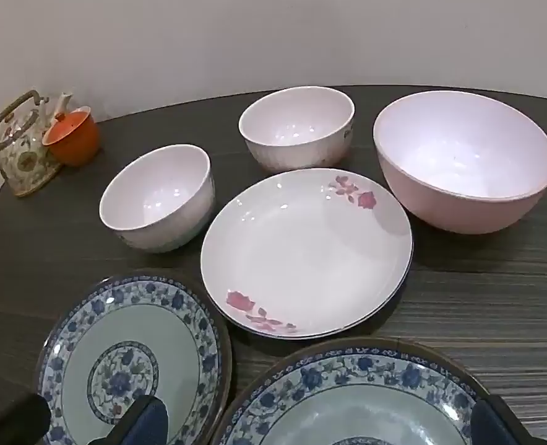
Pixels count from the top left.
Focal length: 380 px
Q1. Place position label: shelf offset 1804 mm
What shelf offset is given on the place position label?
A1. The shelf offset given is 1804 mm.

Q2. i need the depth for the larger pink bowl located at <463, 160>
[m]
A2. 0.321

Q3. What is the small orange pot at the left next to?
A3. The orange pot is next to a patterned teapot-like vessel with a curved handle.

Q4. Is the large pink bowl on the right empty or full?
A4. It is empty

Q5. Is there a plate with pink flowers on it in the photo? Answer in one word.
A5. Yes

